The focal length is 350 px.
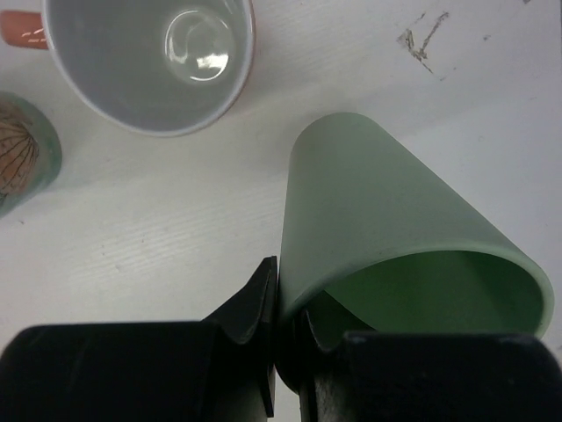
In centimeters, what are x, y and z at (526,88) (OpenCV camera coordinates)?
(17.6, -9.5, 25.2)

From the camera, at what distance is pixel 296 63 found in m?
0.24

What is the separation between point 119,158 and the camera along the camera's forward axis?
0.25m

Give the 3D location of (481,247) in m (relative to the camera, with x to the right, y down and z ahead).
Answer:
(0.047, 0.008, 0.084)

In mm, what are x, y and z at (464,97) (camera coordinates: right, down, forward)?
(130, -88, 252)

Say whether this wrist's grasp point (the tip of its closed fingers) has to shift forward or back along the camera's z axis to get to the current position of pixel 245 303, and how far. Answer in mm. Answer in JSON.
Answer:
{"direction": "back", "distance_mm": 58}

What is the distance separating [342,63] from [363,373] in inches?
9.53

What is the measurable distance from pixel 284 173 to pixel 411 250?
192 millimetres

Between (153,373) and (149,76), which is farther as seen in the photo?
(149,76)

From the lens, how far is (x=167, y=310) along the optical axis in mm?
308

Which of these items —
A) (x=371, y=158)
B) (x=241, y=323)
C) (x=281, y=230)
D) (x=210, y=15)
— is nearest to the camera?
(x=241, y=323)

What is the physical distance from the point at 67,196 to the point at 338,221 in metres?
0.24

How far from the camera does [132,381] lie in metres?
0.03

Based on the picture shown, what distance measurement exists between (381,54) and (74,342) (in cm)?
25.5

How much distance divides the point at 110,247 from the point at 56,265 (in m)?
0.05

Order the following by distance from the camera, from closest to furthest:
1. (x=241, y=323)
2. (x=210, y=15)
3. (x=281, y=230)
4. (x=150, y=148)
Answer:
(x=241, y=323), (x=210, y=15), (x=150, y=148), (x=281, y=230)

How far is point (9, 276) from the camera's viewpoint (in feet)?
0.94

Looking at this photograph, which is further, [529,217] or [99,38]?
[529,217]

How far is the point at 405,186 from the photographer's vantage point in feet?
0.36

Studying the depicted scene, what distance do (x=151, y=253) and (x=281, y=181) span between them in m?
0.12

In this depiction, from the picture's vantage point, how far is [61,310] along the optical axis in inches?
11.87

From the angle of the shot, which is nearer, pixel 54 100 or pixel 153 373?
pixel 153 373

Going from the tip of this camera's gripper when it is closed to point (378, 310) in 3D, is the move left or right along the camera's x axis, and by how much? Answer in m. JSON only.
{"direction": "right", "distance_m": 0.040}

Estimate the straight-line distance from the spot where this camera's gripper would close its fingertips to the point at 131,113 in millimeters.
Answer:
93

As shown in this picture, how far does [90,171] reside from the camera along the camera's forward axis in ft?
0.84

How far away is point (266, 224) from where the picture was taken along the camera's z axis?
0.28 metres

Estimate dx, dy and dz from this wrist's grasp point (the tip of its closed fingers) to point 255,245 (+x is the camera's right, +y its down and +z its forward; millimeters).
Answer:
(-26, 6, 138)
